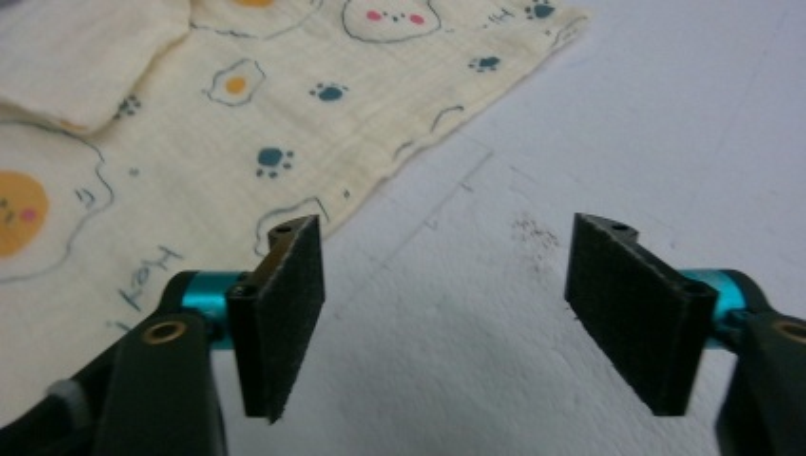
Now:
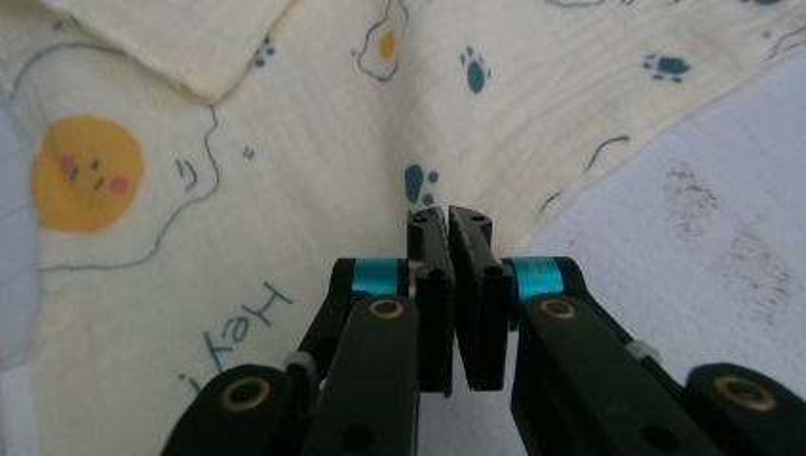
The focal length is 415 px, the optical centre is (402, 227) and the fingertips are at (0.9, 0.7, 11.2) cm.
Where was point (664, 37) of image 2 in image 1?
[480, 46]
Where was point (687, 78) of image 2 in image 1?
[499, 67]
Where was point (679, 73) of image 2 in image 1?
[493, 64]
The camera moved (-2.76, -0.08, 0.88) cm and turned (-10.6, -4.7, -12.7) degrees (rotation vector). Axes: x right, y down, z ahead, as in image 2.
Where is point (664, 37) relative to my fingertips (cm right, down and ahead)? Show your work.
Same point in image 1: (480, 46)
Lens distortion: small
With the camera's turn undone = (480, 46) rotated by (10.6, 4.7, 12.7) degrees = (578, -30)
Disparity in x = 578 - 664 = -86 px
Pixels from centre = 578 - 402 = 176 px
Depth = (focal length * move right - pixels from centre * move ahead) / disparity = (415 * (-2.76) - 176 * 0.88) / (-86) = (-1145.4 - 154.88) / (-86) = -1300.28 / (-86) = 15.1 cm
Right of the camera = (x - centre x) * depth / focal length = (664 - 402) * 15.1 / 415 = 9.5 cm
Down from the camera = (y - centre y) * depth / focal length = (37 - 227) * 15.1 / 415 = -6.9 cm
From the fingertips = (right, down, depth) - fingertips = (9.5, -6.9, 15.1) - (0.9, 0.7, 11.2) = (8.6, -7.6, 3.9) cm
Between the fingers? no
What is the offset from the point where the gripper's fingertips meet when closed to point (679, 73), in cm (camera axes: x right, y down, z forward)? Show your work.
Same point in image 1: (493, 64)
Lens distortion: small
With the camera's turn undone = (493, 64) rotated by (10.6, 4.7, 12.7) degrees = (587, -6)
Disparity in x = 587 - 679 = -92 px
Pixels from centre = 587 - 402 = 185 px
Depth = (focal length * move right - pixels from centre * move ahead) / disparity = (415 * (-2.76) - 185 * 0.88) / (-92) = (-1145.4 - 162.8) / (-92) = -1308.2 / (-92) = 14.2 cm
Right of the camera = (x - centre x) * depth / focal length = (679 - 402) * 14.2 / 415 = 9.5 cm
Down from the camera = (y - centre y) * depth / focal length = (73 - 227) * 14.2 / 415 = -5.3 cm
From the fingertips = (right, down, depth) - fingertips = (9.5, -5.3, 14.2) - (0.9, 0.7, 11.2) = (8.6, -6.0, 3.0) cm
Between the fingers? no
